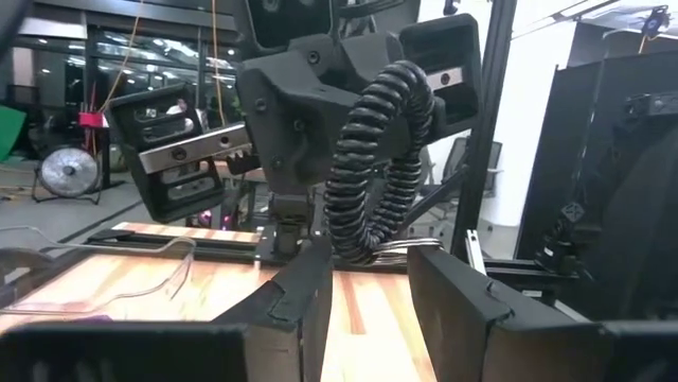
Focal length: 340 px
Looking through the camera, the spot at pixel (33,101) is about 152.8 inches away.
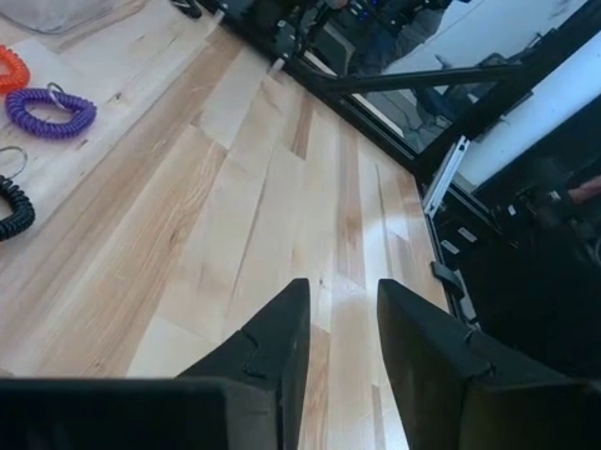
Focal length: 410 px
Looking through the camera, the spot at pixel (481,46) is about 147.9 inches away.
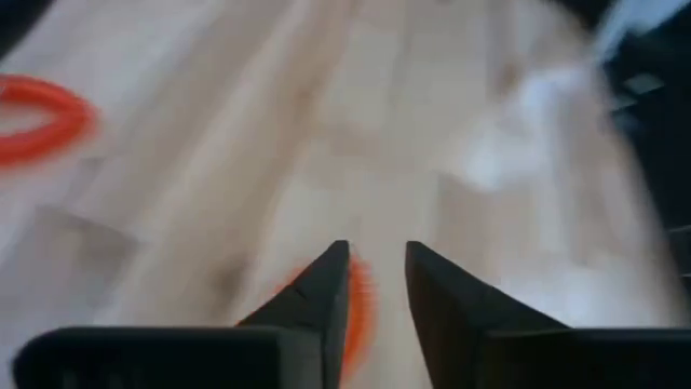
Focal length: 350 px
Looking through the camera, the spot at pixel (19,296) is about 4.6 inches away.
